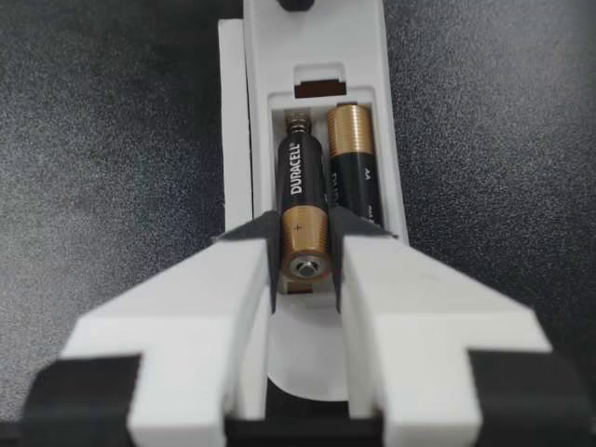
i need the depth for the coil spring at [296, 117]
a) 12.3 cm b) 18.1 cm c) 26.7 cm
b)
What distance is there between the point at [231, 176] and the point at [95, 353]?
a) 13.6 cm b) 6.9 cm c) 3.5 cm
a)
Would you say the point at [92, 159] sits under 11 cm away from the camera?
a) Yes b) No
b)
